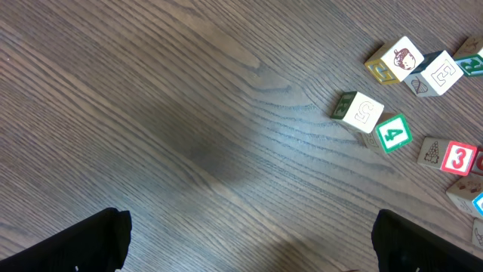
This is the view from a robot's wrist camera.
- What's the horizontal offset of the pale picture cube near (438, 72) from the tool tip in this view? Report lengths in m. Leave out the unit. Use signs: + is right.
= 0.183
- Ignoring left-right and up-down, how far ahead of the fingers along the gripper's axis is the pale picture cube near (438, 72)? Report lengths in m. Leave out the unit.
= 0.158
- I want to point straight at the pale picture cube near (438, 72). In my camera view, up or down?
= up
